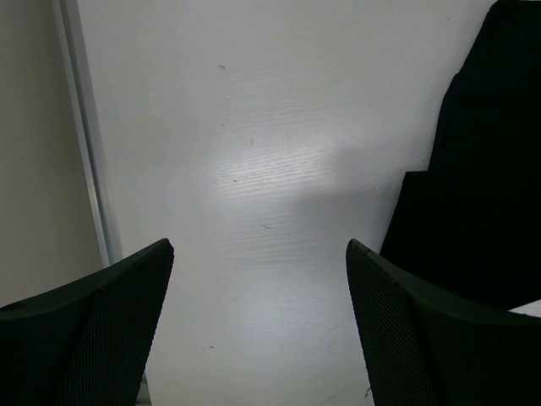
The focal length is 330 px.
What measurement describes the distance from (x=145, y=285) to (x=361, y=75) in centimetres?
27.9

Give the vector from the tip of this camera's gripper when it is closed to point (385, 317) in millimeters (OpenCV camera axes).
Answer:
(40, 16, -52)

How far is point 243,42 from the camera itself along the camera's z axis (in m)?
0.33

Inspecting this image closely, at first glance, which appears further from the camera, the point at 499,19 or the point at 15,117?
the point at 15,117

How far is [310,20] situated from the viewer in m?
0.32

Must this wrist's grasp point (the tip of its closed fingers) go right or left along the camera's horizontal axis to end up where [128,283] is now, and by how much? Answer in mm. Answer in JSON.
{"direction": "left", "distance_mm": 39}

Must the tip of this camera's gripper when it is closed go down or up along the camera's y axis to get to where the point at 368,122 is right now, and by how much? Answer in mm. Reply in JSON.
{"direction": "up", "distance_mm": 97}

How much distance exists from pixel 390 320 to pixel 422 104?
0.880 ft

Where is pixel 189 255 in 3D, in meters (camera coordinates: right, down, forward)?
(-0.090, 0.055, 0.369)

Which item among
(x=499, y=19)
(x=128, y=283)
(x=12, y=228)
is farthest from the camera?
(x=12, y=228)

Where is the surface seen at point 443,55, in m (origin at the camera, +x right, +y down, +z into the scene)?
(0.156, -0.136, 0.297)

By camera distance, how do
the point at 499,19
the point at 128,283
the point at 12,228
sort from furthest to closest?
the point at 12,228
the point at 499,19
the point at 128,283

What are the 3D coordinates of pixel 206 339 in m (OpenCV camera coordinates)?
(-0.073, 0.152, 0.376)

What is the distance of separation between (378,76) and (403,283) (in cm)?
26.8

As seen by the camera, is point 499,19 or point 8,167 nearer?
point 499,19

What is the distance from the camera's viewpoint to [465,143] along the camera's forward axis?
0.29m

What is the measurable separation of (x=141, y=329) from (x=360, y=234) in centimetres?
25.2

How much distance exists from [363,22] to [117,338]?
0.33 m

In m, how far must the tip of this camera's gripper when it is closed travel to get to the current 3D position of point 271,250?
0.20

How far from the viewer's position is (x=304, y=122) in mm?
328

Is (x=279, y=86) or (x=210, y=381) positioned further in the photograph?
(x=210, y=381)

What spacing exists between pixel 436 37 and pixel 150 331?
32.8 centimetres

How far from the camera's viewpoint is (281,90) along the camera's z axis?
0.33 metres

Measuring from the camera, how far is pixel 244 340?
0.37 metres

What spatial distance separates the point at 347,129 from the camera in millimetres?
321

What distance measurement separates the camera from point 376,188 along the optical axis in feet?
1.05

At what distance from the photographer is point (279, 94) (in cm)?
33.0
